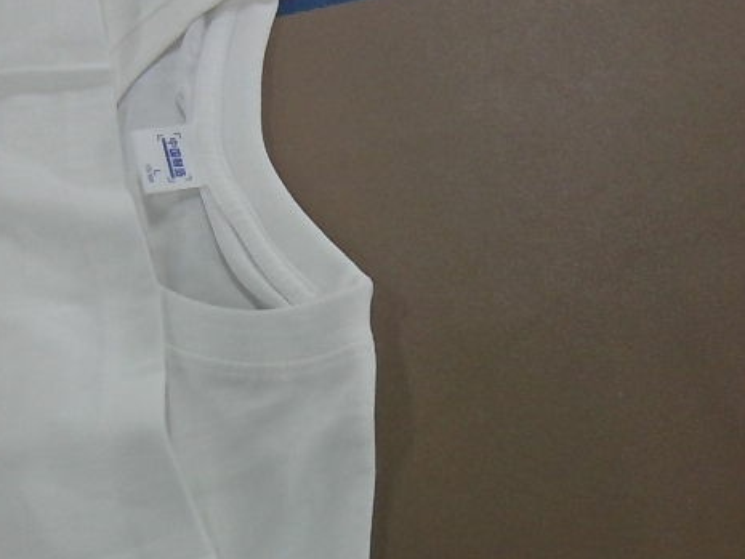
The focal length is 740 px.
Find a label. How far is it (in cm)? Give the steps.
Location: (161, 148)
Endpoints: (136, 163), (192, 154)
Size in the image = sqrt((192 - 136)**2 + (163 - 154)**2) = 57 px
Real size ~ 2.4 cm
Distance from the camera = focal length * real size / size in the image = 740 * 2.4 / 57 = 31.2 cm
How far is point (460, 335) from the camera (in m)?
0.266
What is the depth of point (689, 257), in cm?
26.1
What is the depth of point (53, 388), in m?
0.269
